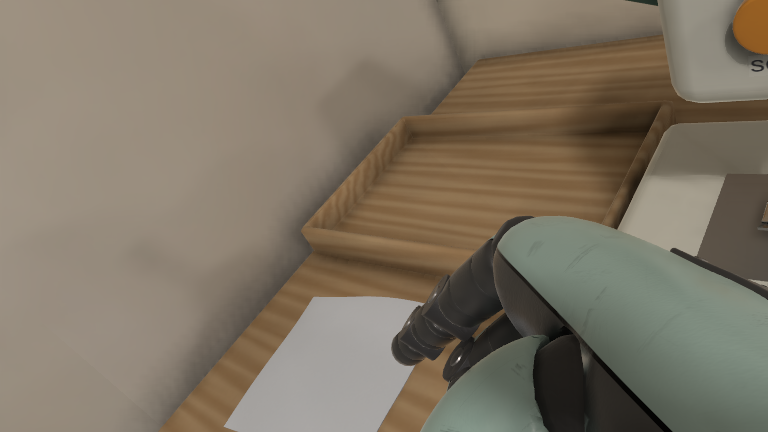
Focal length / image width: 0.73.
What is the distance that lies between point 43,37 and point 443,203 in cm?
35.9

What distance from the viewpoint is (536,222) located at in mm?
125

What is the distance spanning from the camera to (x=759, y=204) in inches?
12.00

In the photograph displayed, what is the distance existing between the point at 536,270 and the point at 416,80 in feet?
2.20

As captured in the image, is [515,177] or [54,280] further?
[515,177]

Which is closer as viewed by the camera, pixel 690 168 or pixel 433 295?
pixel 433 295

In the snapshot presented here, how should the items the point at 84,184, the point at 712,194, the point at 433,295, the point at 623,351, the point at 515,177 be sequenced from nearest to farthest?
1. the point at 623,351
2. the point at 433,295
3. the point at 712,194
4. the point at 84,184
5. the point at 515,177

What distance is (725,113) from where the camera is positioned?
48.1cm

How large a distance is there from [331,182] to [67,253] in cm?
28.6

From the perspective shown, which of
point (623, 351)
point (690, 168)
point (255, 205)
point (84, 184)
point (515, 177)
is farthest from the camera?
point (255, 205)

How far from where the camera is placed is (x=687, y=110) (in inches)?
19.93

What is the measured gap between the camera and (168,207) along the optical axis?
20.12 inches

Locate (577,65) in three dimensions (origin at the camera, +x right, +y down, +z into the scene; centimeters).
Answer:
(22.5, -17.5, 65.5)

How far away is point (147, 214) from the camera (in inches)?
19.58

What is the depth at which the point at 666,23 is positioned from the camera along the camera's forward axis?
0.741 feet

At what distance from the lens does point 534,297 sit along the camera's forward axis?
4.05 inches

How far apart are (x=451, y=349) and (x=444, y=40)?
0.51 metres

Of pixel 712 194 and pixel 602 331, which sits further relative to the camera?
pixel 712 194

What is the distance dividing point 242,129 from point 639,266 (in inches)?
20.26

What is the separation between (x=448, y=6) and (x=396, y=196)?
321 mm

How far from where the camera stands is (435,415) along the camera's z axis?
3.79 inches

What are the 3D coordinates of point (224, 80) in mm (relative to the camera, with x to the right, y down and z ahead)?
(-153, -130, 543)

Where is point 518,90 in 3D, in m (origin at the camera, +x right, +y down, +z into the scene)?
(0.160, -0.149, 0.671)
